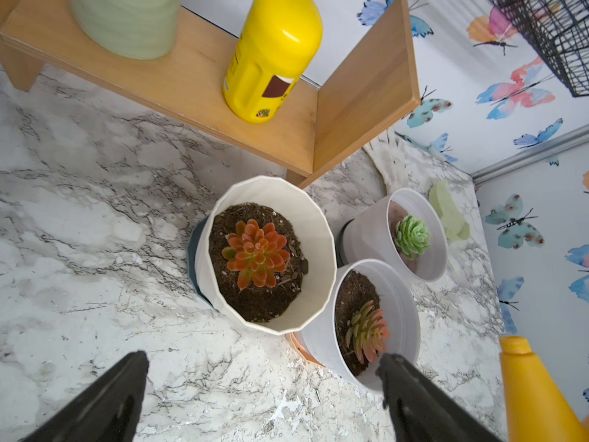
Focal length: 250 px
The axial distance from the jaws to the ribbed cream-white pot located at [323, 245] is 16.9cm.
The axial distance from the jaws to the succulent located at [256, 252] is 13.8cm.
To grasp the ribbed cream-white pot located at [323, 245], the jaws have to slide right.
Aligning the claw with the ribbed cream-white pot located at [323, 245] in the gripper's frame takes 6.6cm right and 5.2cm down.
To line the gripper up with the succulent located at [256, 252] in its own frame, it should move 0.6cm left and 4.0cm down.
